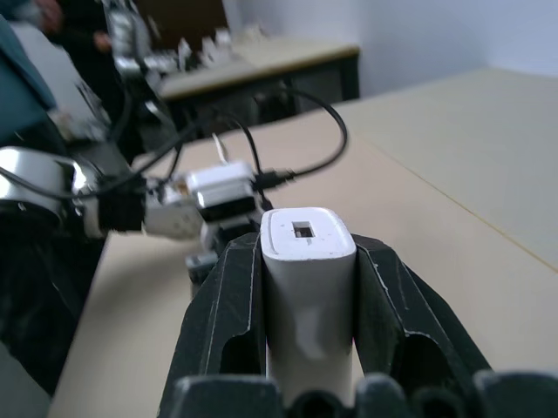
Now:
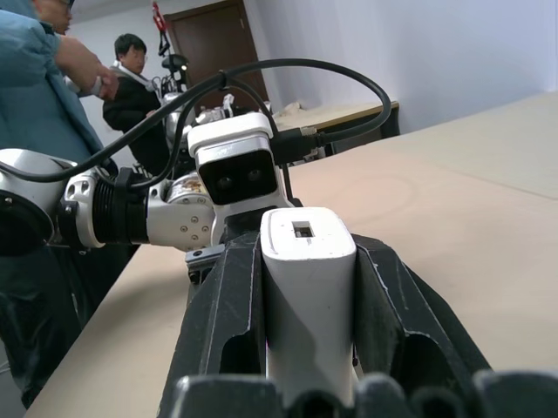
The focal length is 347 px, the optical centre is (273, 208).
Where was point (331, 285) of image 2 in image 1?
moved
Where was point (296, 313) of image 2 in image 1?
moved
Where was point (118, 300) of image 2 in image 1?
[109, 284]
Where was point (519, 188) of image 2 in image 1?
[445, 188]
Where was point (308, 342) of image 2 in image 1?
moved
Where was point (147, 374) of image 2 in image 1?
[153, 358]
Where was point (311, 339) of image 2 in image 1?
moved
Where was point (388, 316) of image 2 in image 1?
on the gripper
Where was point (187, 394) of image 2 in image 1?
on the gripper
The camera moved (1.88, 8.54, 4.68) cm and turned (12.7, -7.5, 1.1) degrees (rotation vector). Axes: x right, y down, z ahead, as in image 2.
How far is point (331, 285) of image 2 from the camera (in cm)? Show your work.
Match in image 1: it moved, so can't triangulate
Depth ≈ 7.6 cm
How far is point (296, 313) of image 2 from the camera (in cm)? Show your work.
Match in image 1: it moved, so can't triangulate
Depth ≈ 7.8 cm
